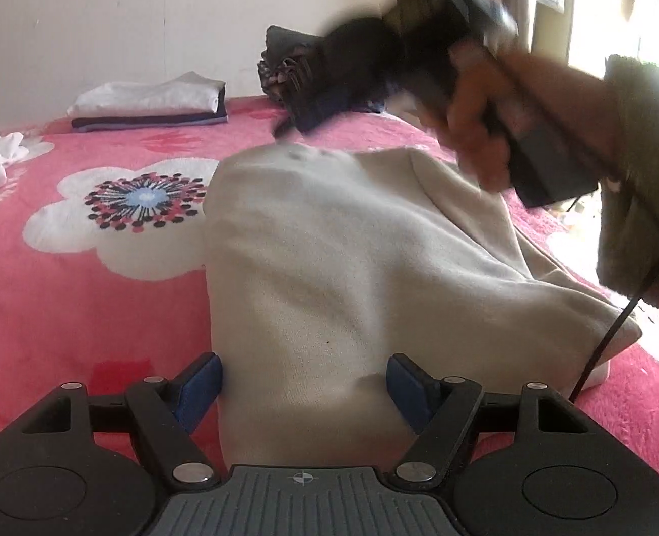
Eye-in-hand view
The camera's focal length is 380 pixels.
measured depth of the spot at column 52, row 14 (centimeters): 96
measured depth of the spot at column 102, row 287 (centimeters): 22
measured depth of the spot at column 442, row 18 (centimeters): 15
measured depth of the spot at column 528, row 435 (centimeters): 7
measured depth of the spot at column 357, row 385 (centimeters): 14
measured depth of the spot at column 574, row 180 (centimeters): 15
